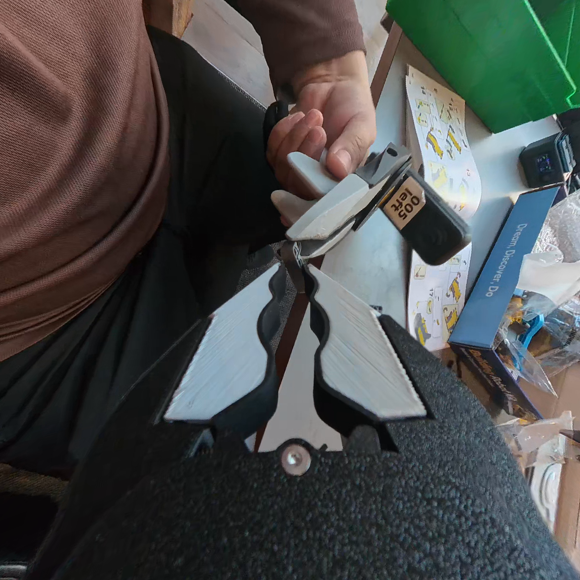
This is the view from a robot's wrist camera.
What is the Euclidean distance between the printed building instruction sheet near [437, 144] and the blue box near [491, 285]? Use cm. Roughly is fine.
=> The blue box near [491, 285] lies at a distance from the printed building instruction sheet near [437, 144] of about 21 centimetres.
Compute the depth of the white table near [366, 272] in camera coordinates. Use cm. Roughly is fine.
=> Looking through the camera, the white table near [366, 272] is about 30 centimetres away.
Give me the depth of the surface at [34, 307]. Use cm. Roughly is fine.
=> From the viewpoint of this photo, the surface at [34, 307] is 20 centimetres away.
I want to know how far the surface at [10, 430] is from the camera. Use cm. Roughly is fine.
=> The z-distance from the camera to the surface at [10, 430] is 22 centimetres.
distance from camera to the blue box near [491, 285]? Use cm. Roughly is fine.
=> From the lens, the blue box near [491, 285] is about 37 centimetres away.
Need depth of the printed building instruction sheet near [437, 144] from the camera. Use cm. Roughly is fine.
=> The camera depth at the printed building instruction sheet near [437, 144] is 33 centimetres.
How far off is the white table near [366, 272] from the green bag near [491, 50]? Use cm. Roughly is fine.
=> The direct distance between the green bag near [491, 50] and the white table near [366, 272] works out to 31 centimetres.
